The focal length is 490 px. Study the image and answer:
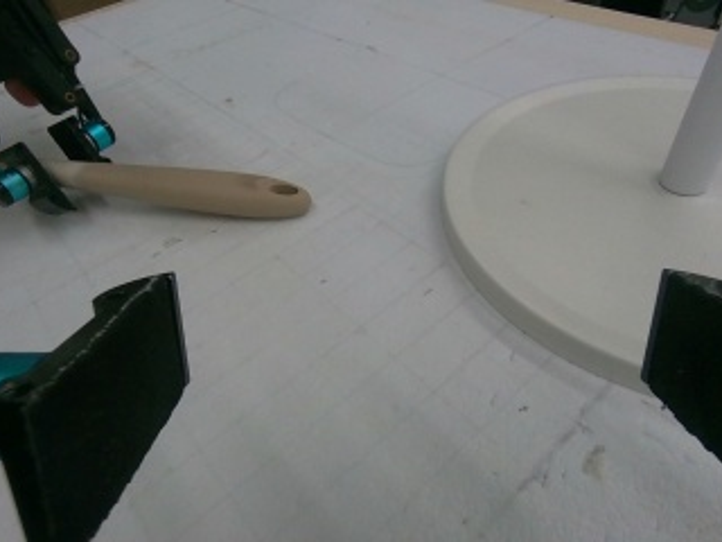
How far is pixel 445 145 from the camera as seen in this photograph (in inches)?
10.59

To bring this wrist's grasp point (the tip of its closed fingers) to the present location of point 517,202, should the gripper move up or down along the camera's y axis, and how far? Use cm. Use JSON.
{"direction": "up", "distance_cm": 3.8}

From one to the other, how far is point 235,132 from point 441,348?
0.20m

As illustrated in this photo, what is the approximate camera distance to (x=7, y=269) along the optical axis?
236mm

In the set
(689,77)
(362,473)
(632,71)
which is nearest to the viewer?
(362,473)

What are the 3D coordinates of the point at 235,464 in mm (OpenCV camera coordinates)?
(-40, 62, 156)

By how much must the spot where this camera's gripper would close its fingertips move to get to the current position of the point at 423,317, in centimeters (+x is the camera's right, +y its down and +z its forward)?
(1.5, 0.9, 7.5)

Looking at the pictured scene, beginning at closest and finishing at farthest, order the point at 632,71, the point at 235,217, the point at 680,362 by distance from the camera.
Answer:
1. the point at 680,362
2. the point at 235,217
3. the point at 632,71

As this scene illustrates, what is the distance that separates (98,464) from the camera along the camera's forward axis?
6.5 centimetres

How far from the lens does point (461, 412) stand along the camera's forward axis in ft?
0.52

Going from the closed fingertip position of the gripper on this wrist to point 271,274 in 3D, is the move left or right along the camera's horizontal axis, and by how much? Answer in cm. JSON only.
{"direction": "left", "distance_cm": 4.7}

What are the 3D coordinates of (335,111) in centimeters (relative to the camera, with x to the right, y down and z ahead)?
(-1.6, -10.1, 31.1)

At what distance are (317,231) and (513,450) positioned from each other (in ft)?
0.42

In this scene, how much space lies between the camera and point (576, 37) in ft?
1.15

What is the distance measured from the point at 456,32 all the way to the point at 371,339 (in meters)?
0.30

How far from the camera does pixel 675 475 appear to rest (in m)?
0.14

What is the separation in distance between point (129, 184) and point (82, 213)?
0.04m

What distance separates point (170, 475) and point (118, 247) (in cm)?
12.7

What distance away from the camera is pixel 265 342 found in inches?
7.41

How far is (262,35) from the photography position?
0.42 m

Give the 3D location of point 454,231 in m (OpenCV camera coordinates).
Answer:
(0.039, -0.016, 0.204)

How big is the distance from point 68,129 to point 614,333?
0.888 feet

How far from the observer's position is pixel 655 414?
0.15 m

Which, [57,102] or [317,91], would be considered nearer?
[57,102]

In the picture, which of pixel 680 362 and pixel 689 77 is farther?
pixel 689 77

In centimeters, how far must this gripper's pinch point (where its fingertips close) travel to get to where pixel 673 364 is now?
5.4

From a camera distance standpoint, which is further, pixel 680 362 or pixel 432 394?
pixel 432 394
